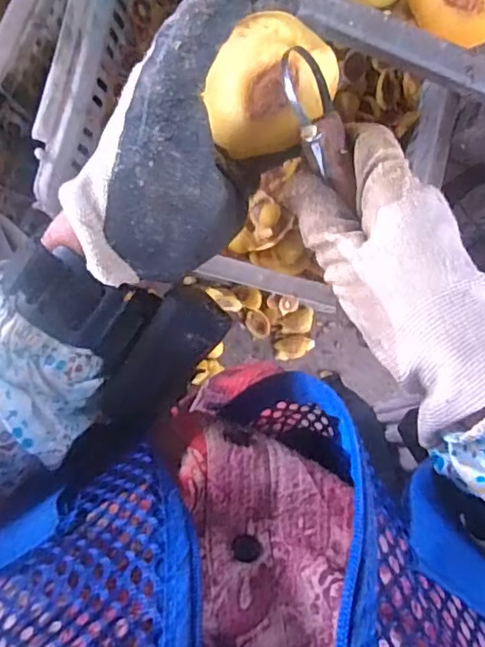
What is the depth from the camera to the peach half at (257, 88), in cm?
28.8
